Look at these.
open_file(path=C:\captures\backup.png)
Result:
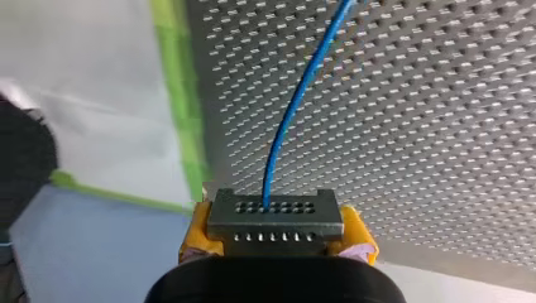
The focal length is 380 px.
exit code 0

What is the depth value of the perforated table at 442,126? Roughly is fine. 422 millimeters
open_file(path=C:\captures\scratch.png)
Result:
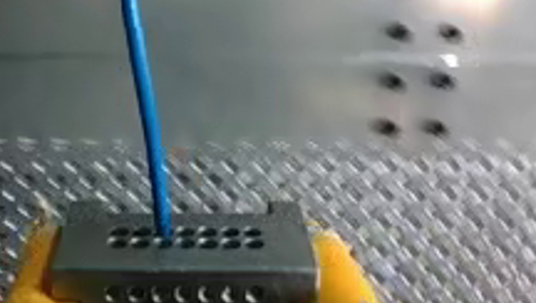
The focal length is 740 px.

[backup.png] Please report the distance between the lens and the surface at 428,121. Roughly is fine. 425 millimeters
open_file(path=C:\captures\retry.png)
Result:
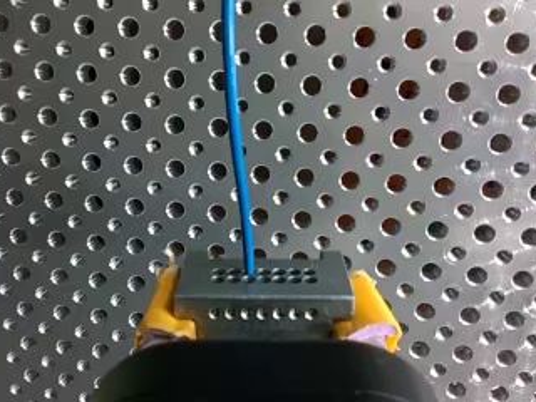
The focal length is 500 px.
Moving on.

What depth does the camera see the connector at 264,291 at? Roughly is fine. 114 millimeters
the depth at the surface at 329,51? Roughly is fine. 213 millimeters
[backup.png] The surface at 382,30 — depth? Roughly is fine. 364 millimeters
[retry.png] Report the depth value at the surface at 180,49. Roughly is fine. 219 millimeters
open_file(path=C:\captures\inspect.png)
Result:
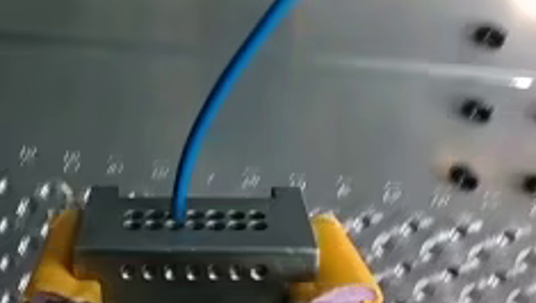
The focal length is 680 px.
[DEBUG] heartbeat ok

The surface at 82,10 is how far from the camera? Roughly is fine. 275 millimeters
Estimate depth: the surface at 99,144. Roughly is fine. 294 millimeters
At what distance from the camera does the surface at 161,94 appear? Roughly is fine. 287 millimeters
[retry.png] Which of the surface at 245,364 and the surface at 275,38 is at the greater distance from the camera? the surface at 275,38
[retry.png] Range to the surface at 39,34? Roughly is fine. 224 millimeters
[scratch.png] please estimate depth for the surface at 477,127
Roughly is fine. 485 millimeters
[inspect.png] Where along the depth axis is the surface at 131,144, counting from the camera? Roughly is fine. 294 millimeters
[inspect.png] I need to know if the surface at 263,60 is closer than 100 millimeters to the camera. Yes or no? no
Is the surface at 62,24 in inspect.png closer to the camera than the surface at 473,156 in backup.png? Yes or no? yes
